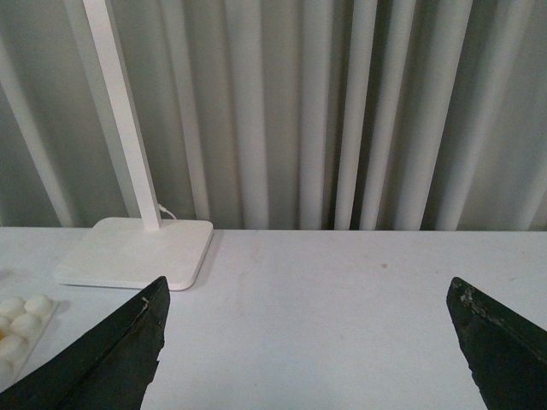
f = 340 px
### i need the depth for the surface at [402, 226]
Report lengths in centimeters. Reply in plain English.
61.9cm from the camera.

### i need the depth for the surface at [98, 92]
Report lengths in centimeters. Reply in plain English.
53.6cm from the camera.

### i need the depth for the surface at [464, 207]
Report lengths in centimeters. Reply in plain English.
61.2cm from the camera.

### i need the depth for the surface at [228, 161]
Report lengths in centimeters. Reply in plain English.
61.6cm from the camera.

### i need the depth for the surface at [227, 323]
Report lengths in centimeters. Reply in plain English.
42.9cm from the camera.

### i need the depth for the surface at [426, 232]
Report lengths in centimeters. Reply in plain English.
59.2cm from the camera.

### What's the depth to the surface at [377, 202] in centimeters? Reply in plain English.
That's 59.5cm.

